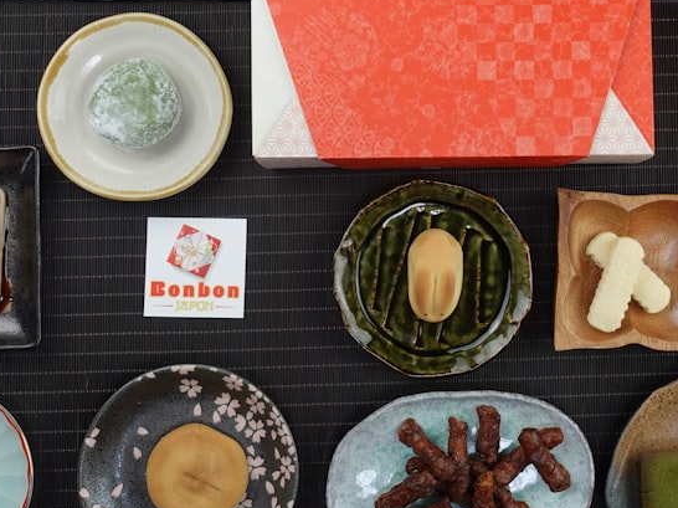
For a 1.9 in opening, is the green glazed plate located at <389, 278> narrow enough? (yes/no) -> No.
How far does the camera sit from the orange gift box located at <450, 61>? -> 27.1 in.
